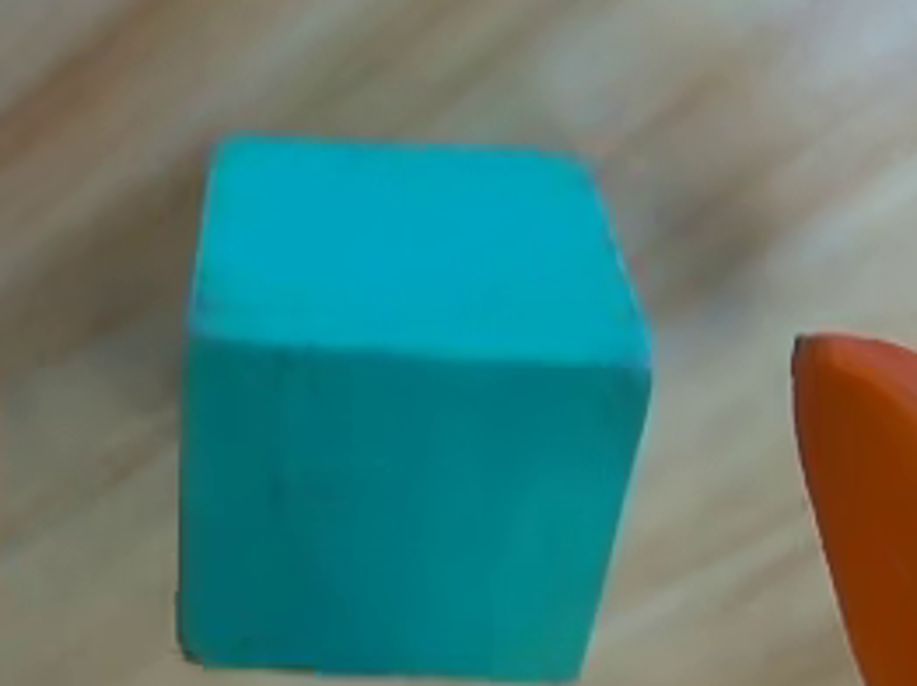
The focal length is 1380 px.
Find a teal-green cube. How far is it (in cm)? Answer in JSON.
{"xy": [421, 344], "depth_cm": 11.8}
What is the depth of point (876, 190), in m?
0.15
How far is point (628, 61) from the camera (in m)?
0.15
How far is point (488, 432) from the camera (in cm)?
12.2
